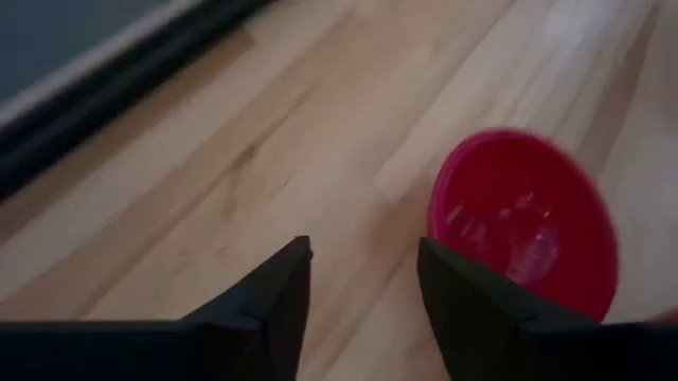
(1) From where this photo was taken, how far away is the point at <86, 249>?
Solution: About 17.4 centimetres from the camera.
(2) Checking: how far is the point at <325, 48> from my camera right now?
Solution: Close to 24.7 centimetres.
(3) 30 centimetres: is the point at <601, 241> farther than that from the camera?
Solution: no
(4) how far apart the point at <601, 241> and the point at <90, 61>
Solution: It comes to 30.9 centimetres.
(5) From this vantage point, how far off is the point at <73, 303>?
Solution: Roughly 16.6 centimetres from the viewpoint.
